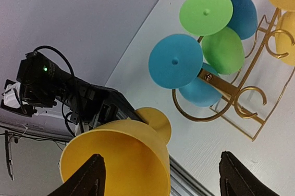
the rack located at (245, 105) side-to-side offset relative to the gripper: 23.9 centimeters to the right
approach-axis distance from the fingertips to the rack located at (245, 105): 31.9 centimeters
